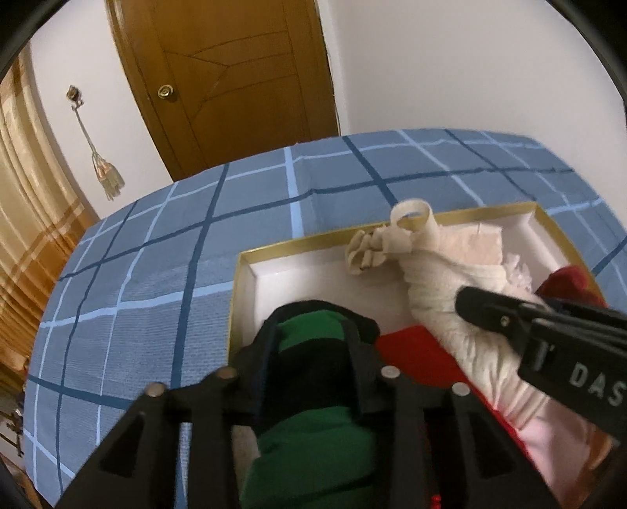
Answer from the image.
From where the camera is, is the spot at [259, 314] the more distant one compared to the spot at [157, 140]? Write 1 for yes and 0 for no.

0

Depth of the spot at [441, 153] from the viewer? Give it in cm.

Roughly 29.4 cm.

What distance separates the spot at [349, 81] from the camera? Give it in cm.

Roughly 93.5 cm.

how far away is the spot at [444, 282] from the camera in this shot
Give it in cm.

Roughly 11.5 cm.

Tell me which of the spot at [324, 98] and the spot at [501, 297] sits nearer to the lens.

The spot at [501, 297].

